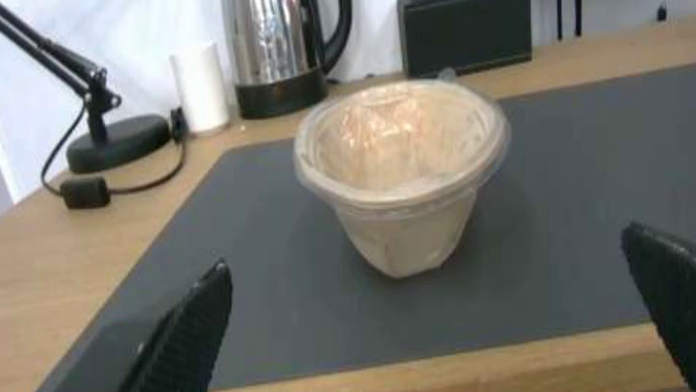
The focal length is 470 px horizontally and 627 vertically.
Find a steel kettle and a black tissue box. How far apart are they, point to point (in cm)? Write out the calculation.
Steel kettle: pixel (283, 56), depth ≈ 71.3 cm
Black tissue box: pixel (470, 30), depth ≈ 72.5 cm
Difference across the image ≈ 29.0 cm
Depth difference = 72.5 − 71.3 = 1.2 cm
Distance = √(difference across the image² + depth difference²) = √(29.0² + 1.2²) = 29.0 cm
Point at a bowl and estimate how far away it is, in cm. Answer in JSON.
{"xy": [400, 157], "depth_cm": 40.5}
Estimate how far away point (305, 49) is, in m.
0.733
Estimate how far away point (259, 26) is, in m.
0.694
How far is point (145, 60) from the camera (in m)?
0.865
